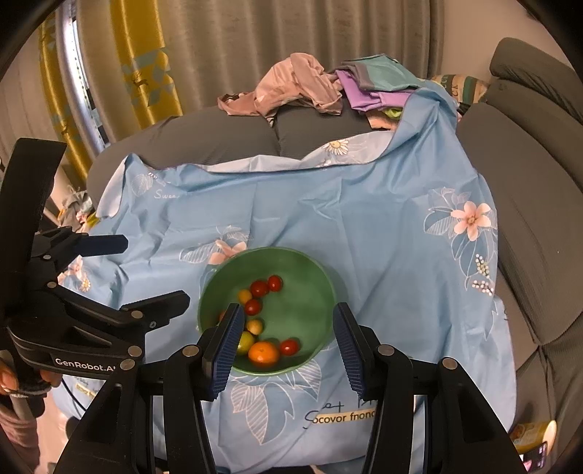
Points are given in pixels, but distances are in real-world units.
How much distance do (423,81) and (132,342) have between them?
89.7 centimetres

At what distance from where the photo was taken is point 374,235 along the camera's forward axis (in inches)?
18.52

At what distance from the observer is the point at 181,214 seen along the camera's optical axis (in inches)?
22.35

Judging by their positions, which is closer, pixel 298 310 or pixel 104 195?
pixel 298 310

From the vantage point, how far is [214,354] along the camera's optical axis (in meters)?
0.071

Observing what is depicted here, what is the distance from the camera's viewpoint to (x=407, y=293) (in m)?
0.377

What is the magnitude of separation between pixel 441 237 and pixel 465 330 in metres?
0.235

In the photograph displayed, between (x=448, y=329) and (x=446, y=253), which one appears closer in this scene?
(x=448, y=329)

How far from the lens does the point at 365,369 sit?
0.068 meters

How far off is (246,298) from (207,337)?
0.983ft

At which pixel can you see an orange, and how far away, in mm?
[263, 353], 297 mm

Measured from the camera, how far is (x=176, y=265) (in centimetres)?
44.5

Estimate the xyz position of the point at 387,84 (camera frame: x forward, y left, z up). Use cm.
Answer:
(42.9, -25.4, 43.3)

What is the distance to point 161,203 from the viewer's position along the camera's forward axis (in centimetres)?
61.2

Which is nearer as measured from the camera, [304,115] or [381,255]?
[381,255]

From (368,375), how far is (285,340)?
0.926 ft

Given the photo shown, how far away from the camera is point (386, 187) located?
0.555 meters

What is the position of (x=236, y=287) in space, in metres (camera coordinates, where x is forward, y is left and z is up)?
(0.393, 0.097, -0.068)

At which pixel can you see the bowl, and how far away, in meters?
(309, 277), 0.365 meters
